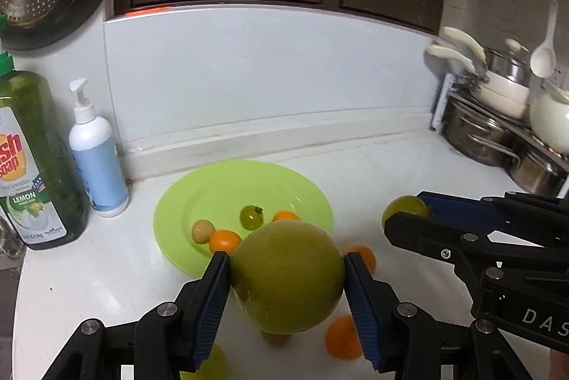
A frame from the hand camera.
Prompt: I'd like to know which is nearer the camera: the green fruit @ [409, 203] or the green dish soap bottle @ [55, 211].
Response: the green fruit

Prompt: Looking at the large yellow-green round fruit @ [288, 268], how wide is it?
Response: 4.5 cm

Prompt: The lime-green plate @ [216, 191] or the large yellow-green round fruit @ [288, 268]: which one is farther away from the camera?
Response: the lime-green plate

